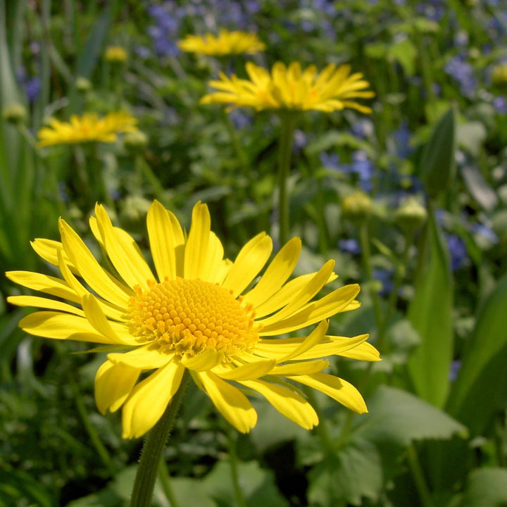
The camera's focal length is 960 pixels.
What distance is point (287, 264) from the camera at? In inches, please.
Approx. 9.3 inches
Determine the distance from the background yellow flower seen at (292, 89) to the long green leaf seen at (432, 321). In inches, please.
Approx. 3.7 inches
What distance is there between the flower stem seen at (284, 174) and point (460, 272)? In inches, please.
Approx. 5.6 inches
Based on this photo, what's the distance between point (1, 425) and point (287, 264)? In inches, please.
Approx. 5.8 inches
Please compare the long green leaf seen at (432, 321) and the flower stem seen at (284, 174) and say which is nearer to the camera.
The flower stem
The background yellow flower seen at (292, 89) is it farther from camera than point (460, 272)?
Nope
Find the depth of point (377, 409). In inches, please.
Approx. 11.7 inches
